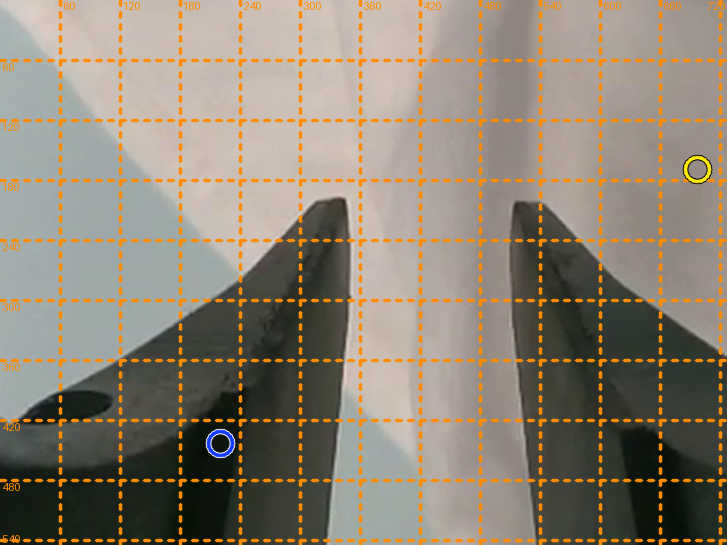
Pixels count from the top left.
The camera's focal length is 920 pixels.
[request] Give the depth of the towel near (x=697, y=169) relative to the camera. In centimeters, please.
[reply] 25.0 cm, roughly.
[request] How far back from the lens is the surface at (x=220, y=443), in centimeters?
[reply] Its depth is about 7.4 cm.
